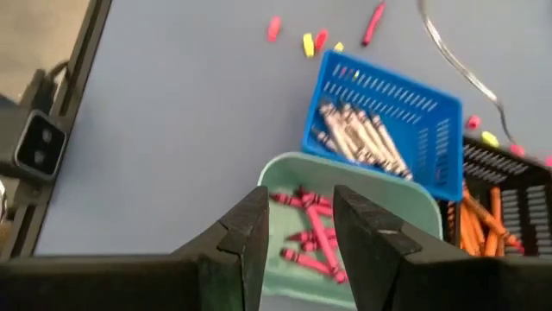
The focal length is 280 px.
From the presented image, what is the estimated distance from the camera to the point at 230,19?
33.3 centimetres

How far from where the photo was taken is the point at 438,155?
285mm

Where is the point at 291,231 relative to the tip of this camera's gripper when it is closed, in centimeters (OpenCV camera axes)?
(0.3, 5.1, 15.0)

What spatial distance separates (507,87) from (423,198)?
282mm

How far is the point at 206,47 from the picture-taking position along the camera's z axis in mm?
313

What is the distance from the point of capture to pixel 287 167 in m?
0.237

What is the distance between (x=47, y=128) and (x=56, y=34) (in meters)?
0.143

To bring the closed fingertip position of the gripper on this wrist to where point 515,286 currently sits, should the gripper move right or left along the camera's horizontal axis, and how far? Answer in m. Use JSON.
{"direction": "right", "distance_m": 0.020}

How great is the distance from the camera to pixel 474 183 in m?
0.321

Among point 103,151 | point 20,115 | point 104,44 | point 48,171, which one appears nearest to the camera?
point 20,115

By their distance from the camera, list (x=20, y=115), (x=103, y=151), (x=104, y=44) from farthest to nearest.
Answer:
(x=104, y=44)
(x=103, y=151)
(x=20, y=115)

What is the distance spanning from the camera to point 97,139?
25.6cm

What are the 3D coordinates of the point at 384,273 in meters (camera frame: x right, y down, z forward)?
(0.026, 0.029, 0.068)

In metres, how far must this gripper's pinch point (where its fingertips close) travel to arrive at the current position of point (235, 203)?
0.162

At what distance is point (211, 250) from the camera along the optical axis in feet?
0.200

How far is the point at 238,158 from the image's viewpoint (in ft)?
0.906

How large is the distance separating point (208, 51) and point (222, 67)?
2.5 centimetres

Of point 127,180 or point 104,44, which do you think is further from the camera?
point 104,44

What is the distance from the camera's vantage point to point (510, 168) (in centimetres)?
29.5

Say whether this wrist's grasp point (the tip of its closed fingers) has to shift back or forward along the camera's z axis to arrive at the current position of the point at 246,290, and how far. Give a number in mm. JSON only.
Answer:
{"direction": "back", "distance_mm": 45}

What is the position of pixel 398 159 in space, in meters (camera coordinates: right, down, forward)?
(0.129, 0.004, 0.299)

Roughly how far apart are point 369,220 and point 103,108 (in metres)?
0.276

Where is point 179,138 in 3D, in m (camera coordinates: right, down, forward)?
(-0.093, -0.016, 0.271)

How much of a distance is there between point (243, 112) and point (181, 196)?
4.11 inches

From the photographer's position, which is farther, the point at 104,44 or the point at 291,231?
the point at 104,44

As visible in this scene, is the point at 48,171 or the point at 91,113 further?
the point at 91,113

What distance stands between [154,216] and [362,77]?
0.239m
